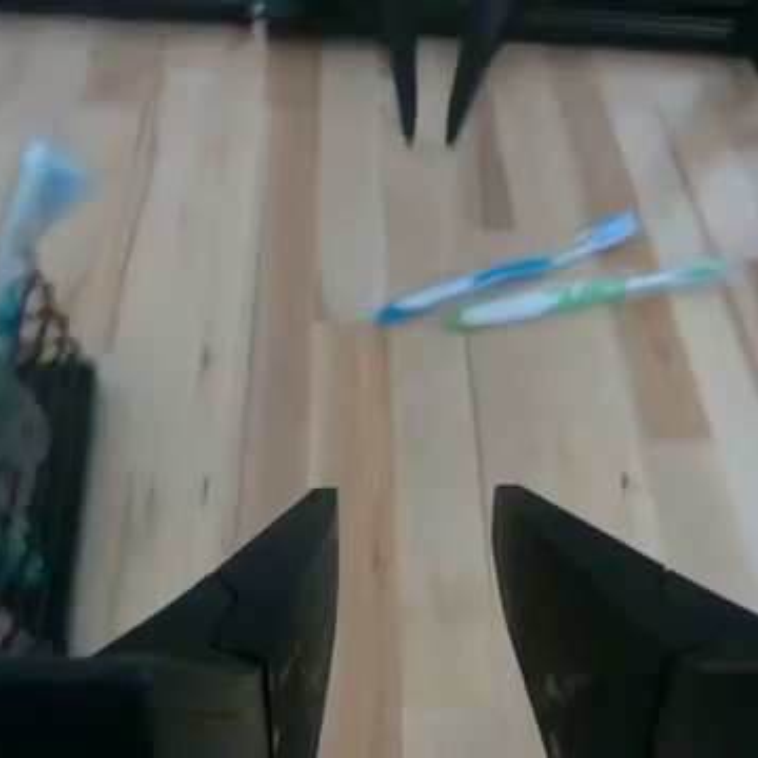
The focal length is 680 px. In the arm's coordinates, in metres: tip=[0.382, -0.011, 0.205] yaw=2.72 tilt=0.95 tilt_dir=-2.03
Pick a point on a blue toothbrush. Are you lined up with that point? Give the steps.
Blue toothbrush: pixel (611, 230)
Spot straight below the gripper: (361, 717)
Gap right in the image ≈ 0.164 m
Gap up in the image ≈ 0.292 m
Image right, in the arm's axes = (cos(yaw), sin(yaw)) = (cos(2.72), sin(2.72)) = (-0.912, 0.409)
Image up, in the arm's axes = (-sin(yaw), cos(yaw)) = (-0.409, -0.912)
Move = gap right × image right + gap up × image up = 0.164 × (-0.912, 0.409) + 0.292 × (-0.409, -0.912) = (-0.269, -0.199) m
Target = tip + move = (0.382, -0.011) + (-0.269, -0.199) = (0.113, -0.210) m
Distance to move = √((-0.269)² + (-0.199)²) = 0.335 m
Lined up (within 0.02 m)? 0.335 ≥ 0.02, so no
